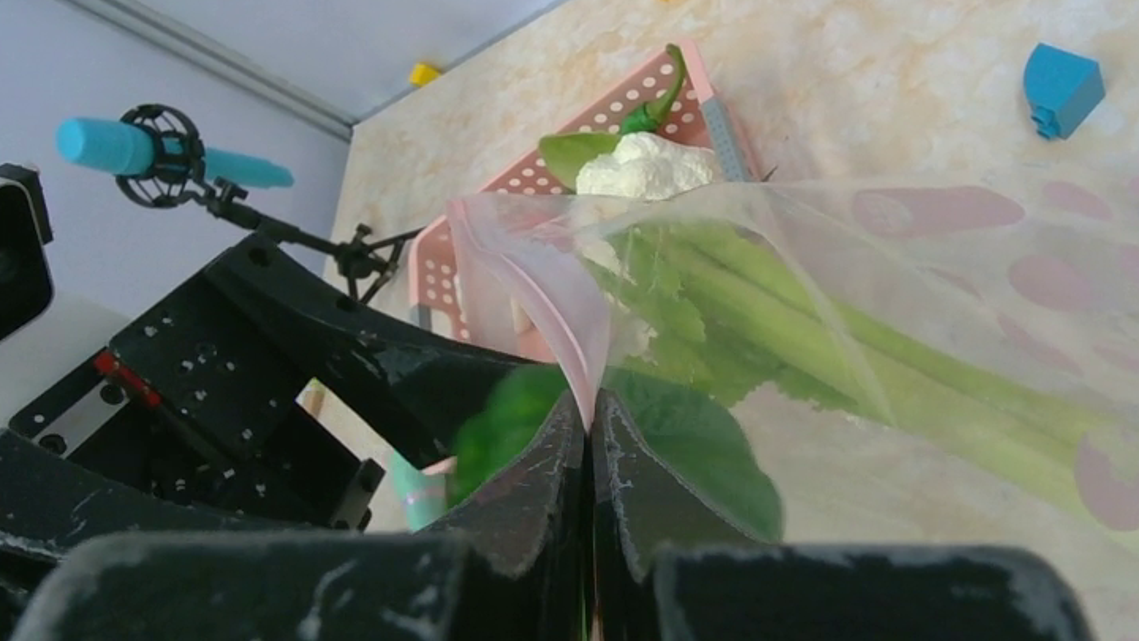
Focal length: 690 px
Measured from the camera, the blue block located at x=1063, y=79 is 334 mm away.
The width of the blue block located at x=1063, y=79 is 37 mm.
